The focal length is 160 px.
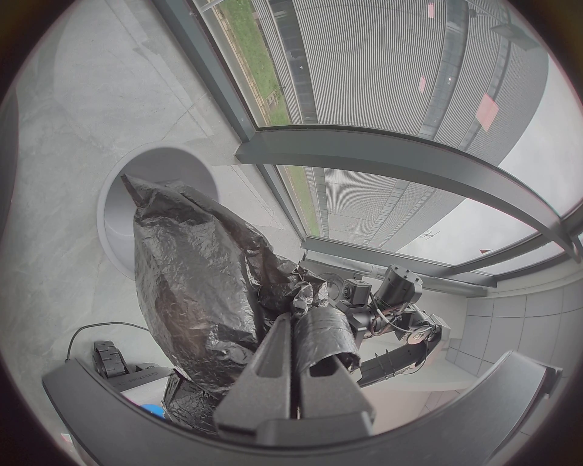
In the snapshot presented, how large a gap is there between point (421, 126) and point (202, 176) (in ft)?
2.102

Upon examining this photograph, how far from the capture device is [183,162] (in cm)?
22.2

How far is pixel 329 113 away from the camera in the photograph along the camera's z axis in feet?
1.451

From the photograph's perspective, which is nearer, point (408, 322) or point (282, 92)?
point (408, 322)

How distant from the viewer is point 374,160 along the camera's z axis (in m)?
0.428

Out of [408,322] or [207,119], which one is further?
[207,119]

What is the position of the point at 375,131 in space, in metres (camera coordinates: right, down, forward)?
(0.287, -0.351, 0.444)

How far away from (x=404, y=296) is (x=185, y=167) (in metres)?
0.413

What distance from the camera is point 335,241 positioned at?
5.600 ft

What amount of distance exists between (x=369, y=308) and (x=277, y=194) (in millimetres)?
858

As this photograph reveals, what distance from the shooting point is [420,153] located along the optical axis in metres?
0.392

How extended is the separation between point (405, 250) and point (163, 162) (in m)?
1.774

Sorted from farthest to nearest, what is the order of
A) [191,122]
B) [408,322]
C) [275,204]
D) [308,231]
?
1. [308,231]
2. [275,204]
3. [191,122]
4. [408,322]

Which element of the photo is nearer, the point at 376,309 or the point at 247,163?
the point at 376,309

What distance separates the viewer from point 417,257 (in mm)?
1347

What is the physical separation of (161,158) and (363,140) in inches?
21.34

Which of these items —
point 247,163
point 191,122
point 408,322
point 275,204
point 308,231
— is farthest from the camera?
point 308,231

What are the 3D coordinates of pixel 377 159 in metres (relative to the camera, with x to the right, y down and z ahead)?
(0.265, -0.231, 0.425)

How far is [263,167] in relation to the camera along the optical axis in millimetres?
739

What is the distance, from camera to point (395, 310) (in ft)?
0.669

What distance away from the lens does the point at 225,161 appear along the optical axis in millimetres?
546

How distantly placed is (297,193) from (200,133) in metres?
0.747

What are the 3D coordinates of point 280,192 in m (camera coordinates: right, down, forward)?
(-0.071, -0.258, 0.965)
